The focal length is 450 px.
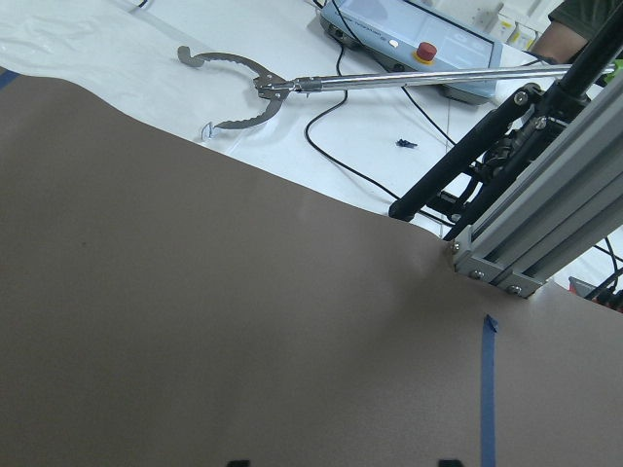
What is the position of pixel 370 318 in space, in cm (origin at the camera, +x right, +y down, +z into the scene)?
(4.0, 5.6, 30.7)

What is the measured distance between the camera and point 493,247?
1.079 feet

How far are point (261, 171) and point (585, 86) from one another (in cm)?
25.0

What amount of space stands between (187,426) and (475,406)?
0.179 metres

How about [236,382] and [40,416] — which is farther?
[236,382]

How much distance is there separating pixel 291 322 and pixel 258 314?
2.2 centimetres

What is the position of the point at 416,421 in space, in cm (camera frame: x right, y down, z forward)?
(6.3, 11.2, 27.4)

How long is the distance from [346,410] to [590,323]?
0.230 metres

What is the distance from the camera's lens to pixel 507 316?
343mm

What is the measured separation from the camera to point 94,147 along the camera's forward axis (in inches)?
12.69

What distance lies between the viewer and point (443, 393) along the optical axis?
0.290 metres

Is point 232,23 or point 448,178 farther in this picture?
point 232,23

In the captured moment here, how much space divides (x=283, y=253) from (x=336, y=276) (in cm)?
4.0

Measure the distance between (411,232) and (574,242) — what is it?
0.376 ft

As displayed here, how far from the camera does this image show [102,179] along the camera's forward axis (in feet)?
1.012

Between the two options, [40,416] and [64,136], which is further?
[64,136]

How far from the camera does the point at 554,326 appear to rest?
35.2 centimetres

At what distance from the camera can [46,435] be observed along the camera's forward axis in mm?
215

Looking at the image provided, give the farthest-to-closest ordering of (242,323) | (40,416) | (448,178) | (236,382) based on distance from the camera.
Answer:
(448,178) > (242,323) > (236,382) > (40,416)

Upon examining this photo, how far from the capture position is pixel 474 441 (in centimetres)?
27.7

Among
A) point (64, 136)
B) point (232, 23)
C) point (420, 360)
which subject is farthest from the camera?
point (232, 23)

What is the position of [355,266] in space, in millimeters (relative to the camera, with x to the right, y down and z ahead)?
(32, 22, 329)

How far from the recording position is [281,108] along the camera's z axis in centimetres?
58.1
